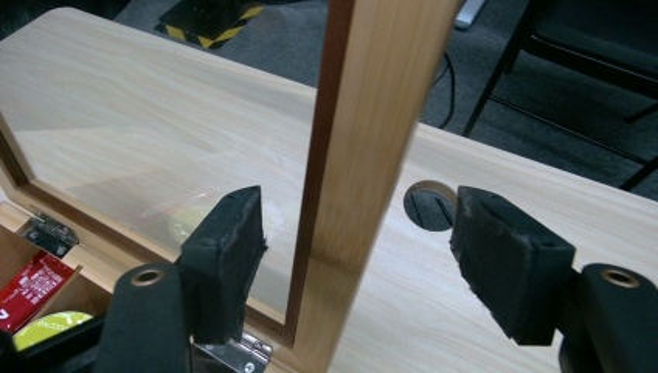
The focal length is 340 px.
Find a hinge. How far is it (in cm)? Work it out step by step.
Location: (48, 233)
Opposite edges: (44, 247), (59, 222)
Span in the image = √((59 - 44)² + (247 - 222)²) = 29 px
Physical span ≈ 1.8 cm
Distance = focal length · physical span / span in the image = 340 · 1.8 / 29 = 21.1 cm
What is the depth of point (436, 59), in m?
0.065
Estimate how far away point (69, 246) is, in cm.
20.0
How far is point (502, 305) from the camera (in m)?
0.075
